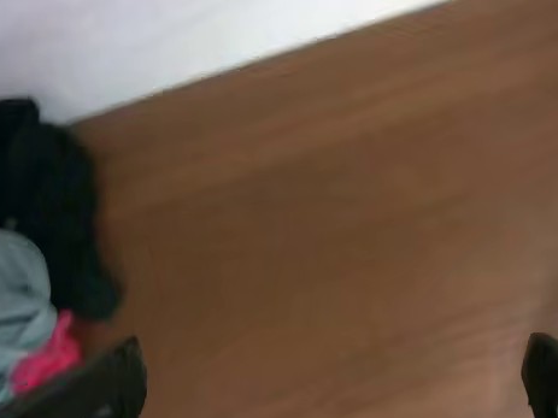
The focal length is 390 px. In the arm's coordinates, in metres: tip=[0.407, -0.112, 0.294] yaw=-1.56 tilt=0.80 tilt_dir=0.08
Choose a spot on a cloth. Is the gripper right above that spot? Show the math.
Cloth: pixel (3, 312)
Where the gripper would land: (357, 358)
Offset right in the picture ≈ -0.309 m
Offset up in the picture ≈ 0.033 m
Picture right, in the arm's axes = (cos(yaw), sin(yaw)) = (cos(-1.56), sin(-1.56)) = (0.011, -1.000)
Picture up, in the arm's axes = (-sin(yaw), cos(yaw)) = (1.000, 0.011)
Move = offset right · picture right + offset up · picture up = -0.309 · (0.011, -1.000) + 0.033 · (1.000, 0.011) = (0.030, 0.309) m
New position = tip + move = (0.407, -0.112) + (0.030, 0.309) = (0.437, 0.197) m
Length of the move = √(0.030² + 0.309²) = 0.310 m
Lined up (within 0.02 m)? 0.310 ≥ 0.02, so no
